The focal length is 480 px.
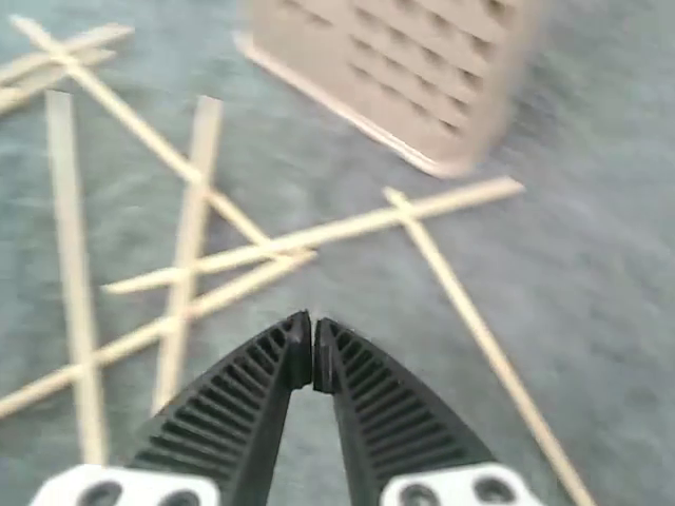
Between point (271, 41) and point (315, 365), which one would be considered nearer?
point (315, 365)

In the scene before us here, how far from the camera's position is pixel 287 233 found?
22.0 cm

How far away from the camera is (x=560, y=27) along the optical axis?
26.6cm

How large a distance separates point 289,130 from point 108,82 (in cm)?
9.9

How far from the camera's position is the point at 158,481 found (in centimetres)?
7.2

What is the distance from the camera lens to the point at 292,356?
0.118m

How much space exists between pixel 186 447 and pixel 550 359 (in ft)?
0.546

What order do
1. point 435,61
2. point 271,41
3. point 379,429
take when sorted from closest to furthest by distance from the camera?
point 379,429
point 435,61
point 271,41

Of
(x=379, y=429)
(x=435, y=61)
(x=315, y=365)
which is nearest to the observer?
(x=379, y=429)

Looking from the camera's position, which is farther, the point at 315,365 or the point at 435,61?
the point at 435,61

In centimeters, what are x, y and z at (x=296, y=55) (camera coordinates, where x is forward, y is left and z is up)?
(23.1, 1.8, 9.3)

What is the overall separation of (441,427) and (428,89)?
5.74 inches

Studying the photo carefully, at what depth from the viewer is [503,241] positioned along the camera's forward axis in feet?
0.724

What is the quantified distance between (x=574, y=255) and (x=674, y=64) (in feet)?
0.439

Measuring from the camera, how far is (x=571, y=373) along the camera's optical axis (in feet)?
0.659

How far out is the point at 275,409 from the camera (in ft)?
0.342

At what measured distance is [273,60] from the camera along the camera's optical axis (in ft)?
0.806

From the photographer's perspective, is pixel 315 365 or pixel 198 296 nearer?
pixel 315 365

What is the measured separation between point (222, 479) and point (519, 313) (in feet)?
0.538

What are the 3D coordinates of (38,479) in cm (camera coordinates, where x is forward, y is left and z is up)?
(18.4, 11.3, -8.9)

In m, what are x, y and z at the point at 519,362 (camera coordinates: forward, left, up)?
(0.202, -0.078, -0.048)

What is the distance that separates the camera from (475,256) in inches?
8.58

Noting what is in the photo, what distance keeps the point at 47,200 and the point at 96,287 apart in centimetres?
5.2
